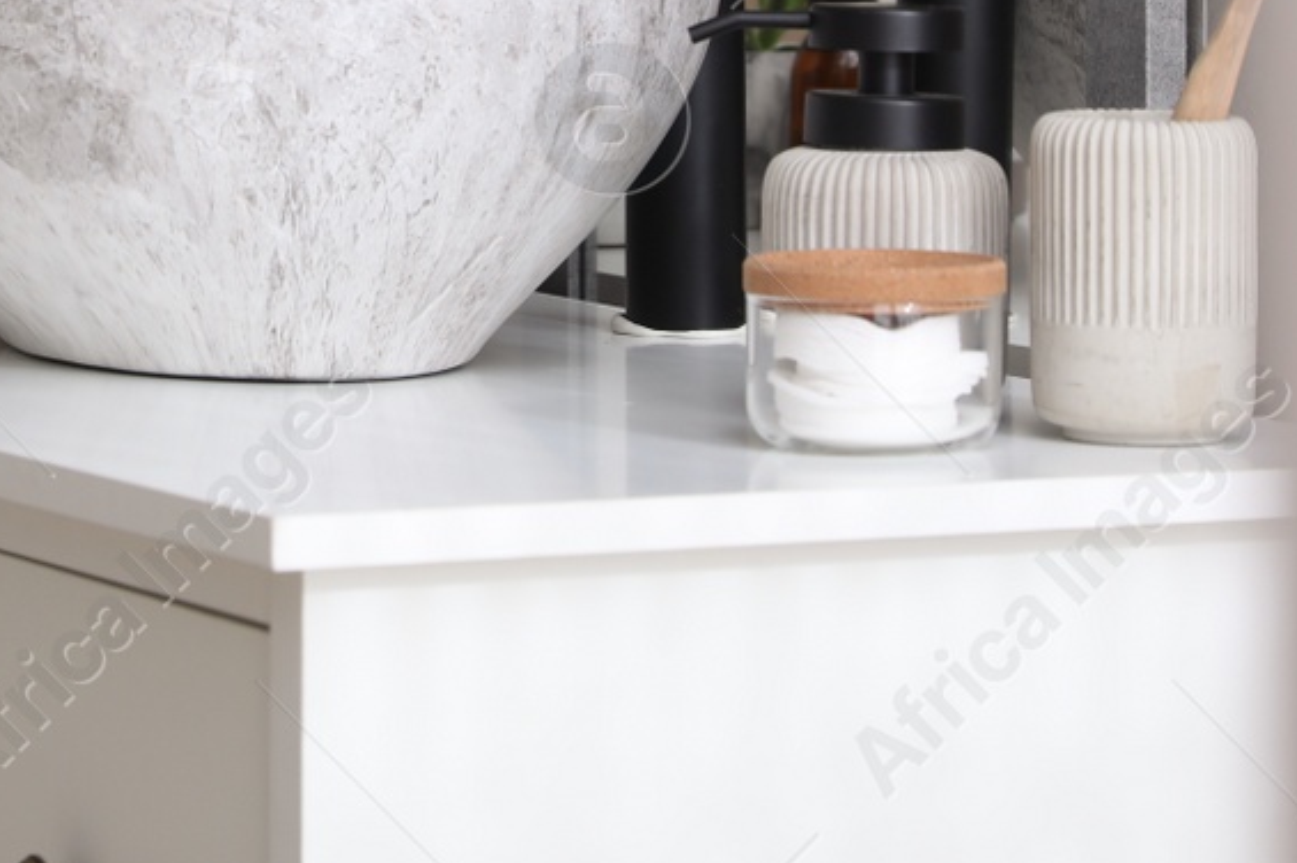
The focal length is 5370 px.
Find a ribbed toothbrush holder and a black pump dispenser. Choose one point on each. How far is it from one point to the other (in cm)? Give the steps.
Ribbed toothbrush holder: pixel (1144, 274), depth ≈ 171.5 cm
Black pump dispenser: pixel (880, 70), depth ≈ 183.8 cm
Difference across the image ≈ 8.8 cm
Depth difference = 183.8 − 171.5 = 12.3 cm
Total distance = √(difference across the image² + depth difference²) = √(8.8² + 12.3²) = 15.1 cm
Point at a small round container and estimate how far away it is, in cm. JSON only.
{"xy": [875, 347], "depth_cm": 169.6}
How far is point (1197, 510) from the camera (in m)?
1.693
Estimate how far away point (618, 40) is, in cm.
182.8
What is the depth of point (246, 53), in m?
1.763
